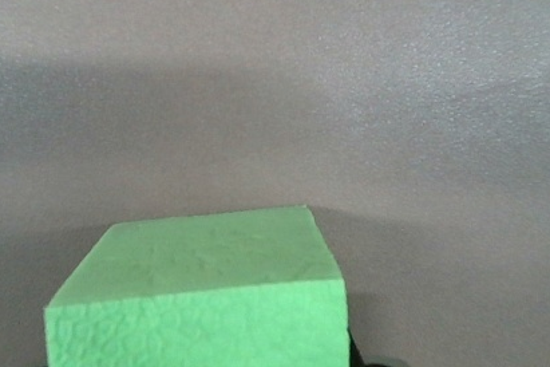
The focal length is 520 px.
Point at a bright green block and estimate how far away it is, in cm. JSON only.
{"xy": [220, 304], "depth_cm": 10.5}
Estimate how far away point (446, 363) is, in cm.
16.7
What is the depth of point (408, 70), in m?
0.159
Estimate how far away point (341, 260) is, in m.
0.164
